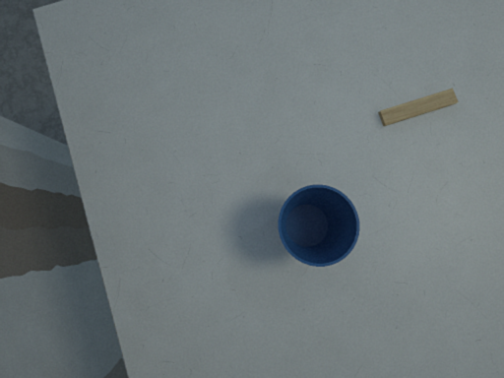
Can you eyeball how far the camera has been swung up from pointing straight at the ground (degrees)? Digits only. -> 7
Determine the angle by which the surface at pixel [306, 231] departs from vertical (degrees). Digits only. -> 90
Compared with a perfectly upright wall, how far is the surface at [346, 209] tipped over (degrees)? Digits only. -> 10
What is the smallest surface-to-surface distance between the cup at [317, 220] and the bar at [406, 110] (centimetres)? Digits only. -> 13.5
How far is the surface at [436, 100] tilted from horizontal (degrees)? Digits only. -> 0
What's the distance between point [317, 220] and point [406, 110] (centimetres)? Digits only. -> 18.7
